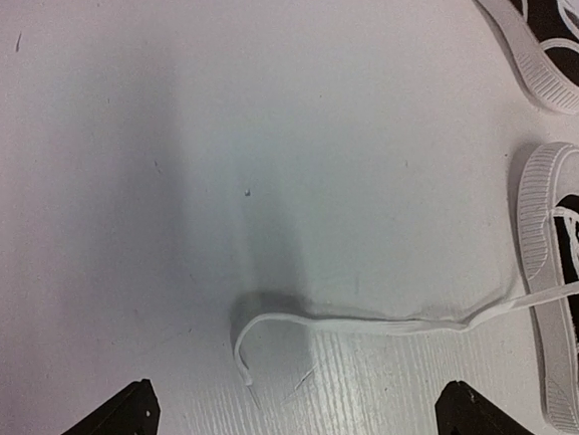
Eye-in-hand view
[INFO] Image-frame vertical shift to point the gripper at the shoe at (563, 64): up
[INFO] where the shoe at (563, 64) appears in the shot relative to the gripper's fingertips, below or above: above
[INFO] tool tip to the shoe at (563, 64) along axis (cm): 18.9
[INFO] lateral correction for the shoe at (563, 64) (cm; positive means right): +22.5
